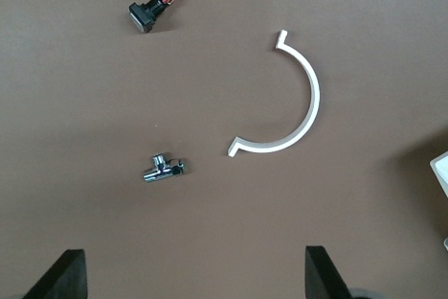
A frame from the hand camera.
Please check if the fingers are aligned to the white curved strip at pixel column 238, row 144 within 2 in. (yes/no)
yes
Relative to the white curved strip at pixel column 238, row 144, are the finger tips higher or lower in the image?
The finger tips are lower in the image.
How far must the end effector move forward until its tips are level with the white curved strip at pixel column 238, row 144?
37.2 cm or so.
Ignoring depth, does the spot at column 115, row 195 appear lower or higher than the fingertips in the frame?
The spot at column 115, row 195 is higher in the frame.
